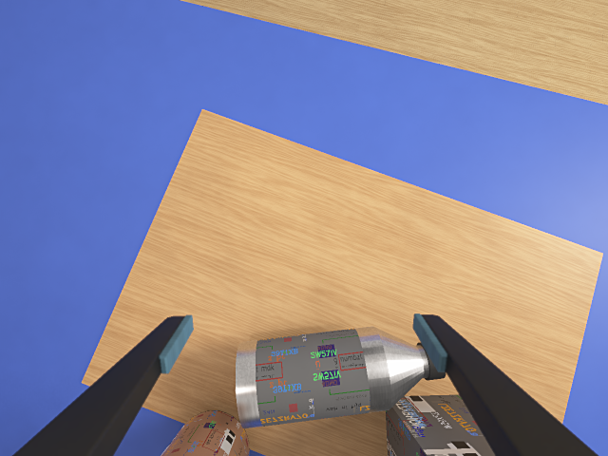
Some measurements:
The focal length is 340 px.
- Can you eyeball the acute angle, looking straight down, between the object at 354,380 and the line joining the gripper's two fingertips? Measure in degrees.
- 6°
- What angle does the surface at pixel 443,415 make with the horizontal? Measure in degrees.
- 90°
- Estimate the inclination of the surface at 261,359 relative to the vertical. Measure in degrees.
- 47°
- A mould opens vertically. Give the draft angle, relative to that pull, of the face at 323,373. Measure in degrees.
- 75°
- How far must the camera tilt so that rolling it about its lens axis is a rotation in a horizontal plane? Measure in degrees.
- 8°
